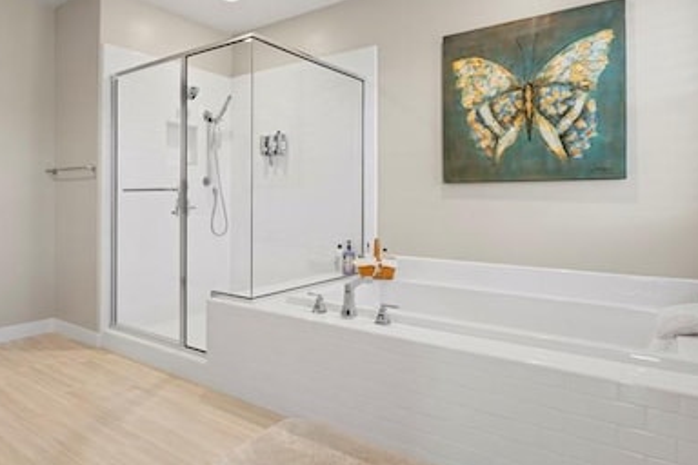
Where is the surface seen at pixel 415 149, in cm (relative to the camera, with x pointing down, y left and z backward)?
(-57, -41, -326)

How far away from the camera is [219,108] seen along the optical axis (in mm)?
3023

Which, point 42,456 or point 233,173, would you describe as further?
point 233,173

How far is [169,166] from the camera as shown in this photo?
3.11 metres

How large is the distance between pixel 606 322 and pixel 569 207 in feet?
2.00

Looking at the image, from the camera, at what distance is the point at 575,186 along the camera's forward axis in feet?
9.17

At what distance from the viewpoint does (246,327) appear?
240 cm

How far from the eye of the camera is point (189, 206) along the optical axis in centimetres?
299

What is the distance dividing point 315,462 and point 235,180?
182 centimetres

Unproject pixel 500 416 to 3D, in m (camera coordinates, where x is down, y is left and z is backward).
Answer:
(0.64, -0.51, -1.84)

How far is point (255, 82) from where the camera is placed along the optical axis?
9.53 feet

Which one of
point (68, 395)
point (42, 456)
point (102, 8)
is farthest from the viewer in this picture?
point (102, 8)

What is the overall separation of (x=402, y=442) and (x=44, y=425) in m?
1.58

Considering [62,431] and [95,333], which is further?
[95,333]

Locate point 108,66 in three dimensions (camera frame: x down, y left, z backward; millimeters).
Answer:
(-1183, 1717, -3027)

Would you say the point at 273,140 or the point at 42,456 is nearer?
the point at 42,456

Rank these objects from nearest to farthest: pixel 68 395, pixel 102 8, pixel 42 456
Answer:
pixel 42 456 < pixel 68 395 < pixel 102 8

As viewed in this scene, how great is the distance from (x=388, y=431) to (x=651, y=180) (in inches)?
71.4

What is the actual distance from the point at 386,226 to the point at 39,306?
2684 mm

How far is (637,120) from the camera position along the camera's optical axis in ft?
8.63

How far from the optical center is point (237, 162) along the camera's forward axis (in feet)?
9.94

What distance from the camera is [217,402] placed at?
2.37 meters

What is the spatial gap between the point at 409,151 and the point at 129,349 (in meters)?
2.28
